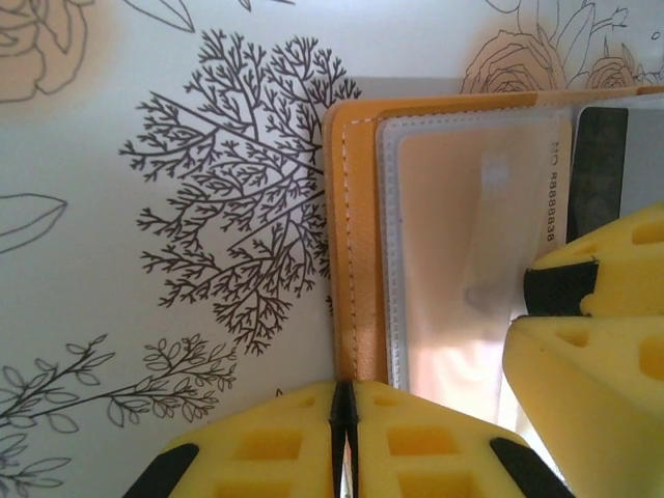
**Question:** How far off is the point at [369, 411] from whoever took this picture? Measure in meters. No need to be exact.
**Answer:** About 0.07 meters from the camera.

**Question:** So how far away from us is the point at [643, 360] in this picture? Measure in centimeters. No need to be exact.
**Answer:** Its depth is about 6 centimeters.

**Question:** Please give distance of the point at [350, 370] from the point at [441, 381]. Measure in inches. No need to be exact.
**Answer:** My estimate is 1 inch.

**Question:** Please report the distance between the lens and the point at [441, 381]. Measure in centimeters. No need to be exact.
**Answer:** Looks like 10 centimeters.

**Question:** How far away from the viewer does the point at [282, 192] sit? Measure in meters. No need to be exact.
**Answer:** The depth is 0.08 meters.

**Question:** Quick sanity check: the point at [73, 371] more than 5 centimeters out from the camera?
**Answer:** yes

